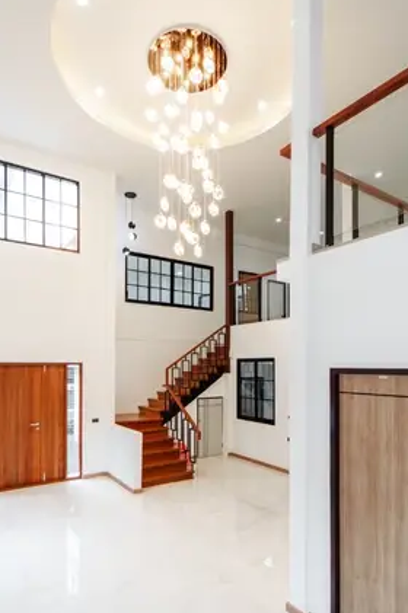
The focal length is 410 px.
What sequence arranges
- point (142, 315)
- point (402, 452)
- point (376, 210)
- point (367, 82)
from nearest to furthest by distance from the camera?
point (402, 452), point (376, 210), point (367, 82), point (142, 315)

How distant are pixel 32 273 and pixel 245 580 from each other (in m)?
5.68

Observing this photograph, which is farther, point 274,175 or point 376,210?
point 274,175

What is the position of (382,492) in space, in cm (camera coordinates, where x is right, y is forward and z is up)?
(126, 278, -133)

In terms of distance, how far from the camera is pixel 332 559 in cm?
304

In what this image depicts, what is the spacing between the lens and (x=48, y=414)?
278 inches

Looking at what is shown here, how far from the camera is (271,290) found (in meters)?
10.4

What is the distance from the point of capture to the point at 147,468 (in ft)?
22.6

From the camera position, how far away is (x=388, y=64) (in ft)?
17.2

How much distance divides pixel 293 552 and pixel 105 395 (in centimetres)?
500

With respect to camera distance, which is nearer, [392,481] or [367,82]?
[392,481]

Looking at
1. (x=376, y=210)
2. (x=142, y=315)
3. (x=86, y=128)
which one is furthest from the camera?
(x=142, y=315)

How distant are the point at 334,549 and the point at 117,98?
644 cm

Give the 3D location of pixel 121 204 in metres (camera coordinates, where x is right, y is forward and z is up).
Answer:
(-1.83, 9.38, 2.24)

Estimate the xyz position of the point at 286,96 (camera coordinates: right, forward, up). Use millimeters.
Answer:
(1216, 6177, 3049)

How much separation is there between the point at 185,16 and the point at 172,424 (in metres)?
6.62

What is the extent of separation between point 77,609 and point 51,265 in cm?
537

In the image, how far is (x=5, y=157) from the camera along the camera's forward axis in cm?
710

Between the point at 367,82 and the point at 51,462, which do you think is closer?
the point at 367,82

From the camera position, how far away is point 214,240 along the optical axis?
11183 millimetres

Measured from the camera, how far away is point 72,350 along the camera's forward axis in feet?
24.2

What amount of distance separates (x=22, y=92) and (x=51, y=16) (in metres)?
1.39

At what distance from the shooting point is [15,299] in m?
6.91
